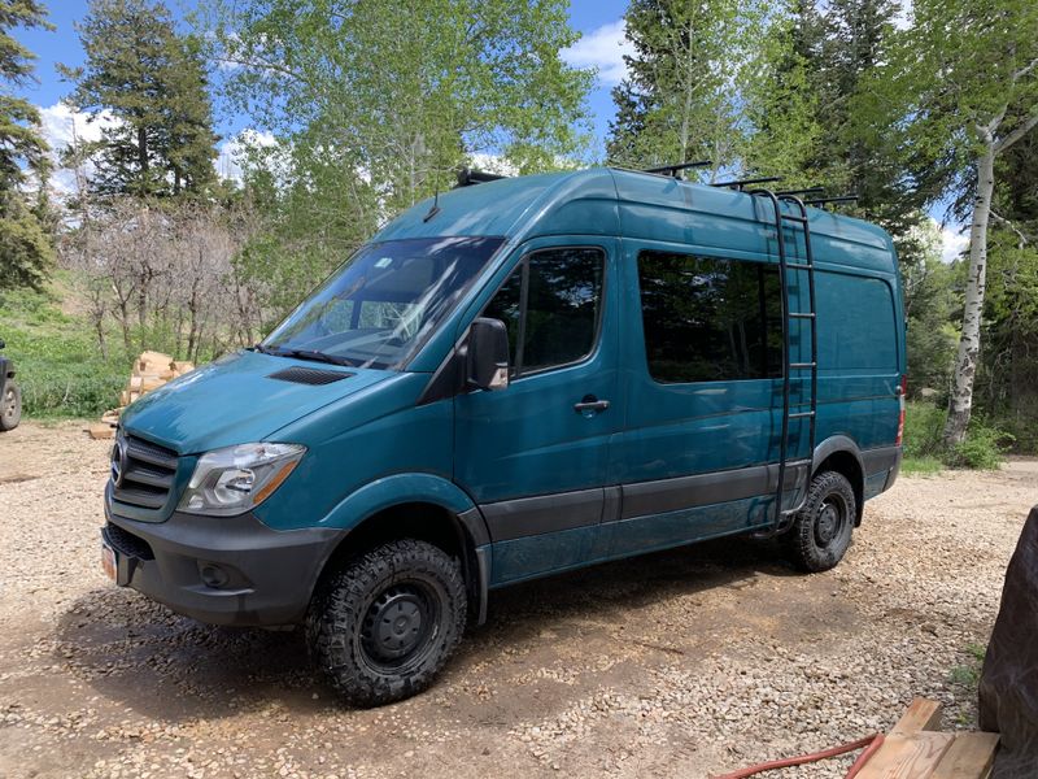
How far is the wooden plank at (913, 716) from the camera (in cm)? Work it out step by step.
Edges: (891, 732), (941, 704)
Actual size ≈ 25.2 cm
Size in pixels = √((941 − 891)² + (732 − 704)²) = 57 px
Focal length ≈ 770 px
Depth = focal length × actual size ÷ size in pixels = 770 × 25.2 ÷ 57 = 340.4 cm
